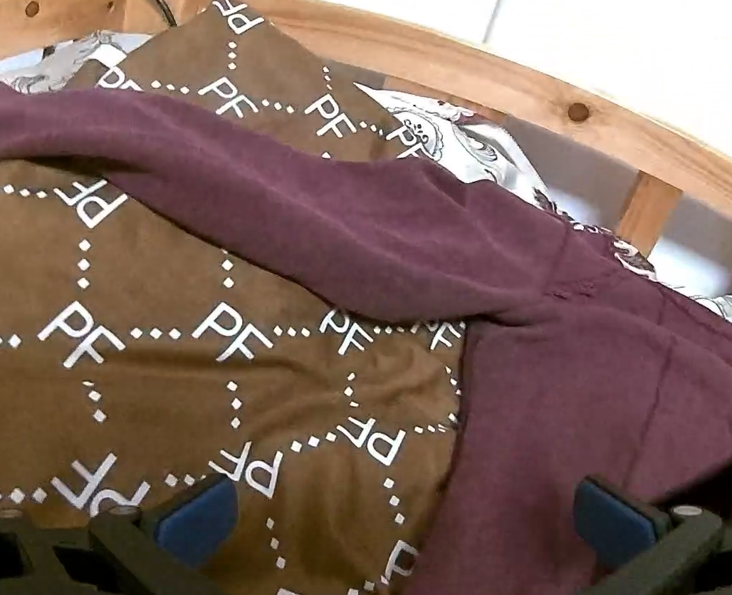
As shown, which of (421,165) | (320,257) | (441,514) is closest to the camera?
(441,514)

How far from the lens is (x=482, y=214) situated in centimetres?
38.0

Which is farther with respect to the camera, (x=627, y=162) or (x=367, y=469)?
(x=627, y=162)

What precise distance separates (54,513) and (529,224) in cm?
35.5

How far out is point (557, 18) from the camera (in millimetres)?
455

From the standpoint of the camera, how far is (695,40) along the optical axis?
0.423 meters

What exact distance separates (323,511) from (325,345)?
91mm

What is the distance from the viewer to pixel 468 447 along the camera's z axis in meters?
0.271

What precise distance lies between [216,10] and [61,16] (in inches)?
7.15

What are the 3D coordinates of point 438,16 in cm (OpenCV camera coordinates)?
(6.8, -28.6, 48.0)

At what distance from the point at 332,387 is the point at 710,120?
48.4 cm

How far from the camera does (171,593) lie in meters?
0.064

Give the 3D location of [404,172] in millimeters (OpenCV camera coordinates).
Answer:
(24, -81, 337)

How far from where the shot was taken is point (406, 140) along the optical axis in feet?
1.252

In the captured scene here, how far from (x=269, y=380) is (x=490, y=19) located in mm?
421

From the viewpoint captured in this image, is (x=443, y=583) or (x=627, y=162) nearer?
(x=443, y=583)

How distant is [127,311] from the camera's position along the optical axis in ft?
0.734

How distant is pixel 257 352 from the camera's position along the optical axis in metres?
0.253

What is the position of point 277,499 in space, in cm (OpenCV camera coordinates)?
(-4.1, 9.1, 22.6)

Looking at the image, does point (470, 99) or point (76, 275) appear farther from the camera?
point (470, 99)

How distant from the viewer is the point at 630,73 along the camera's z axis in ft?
1.510

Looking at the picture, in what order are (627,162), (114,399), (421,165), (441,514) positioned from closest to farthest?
(114,399) < (441,514) < (421,165) < (627,162)

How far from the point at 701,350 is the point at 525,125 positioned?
26.3cm
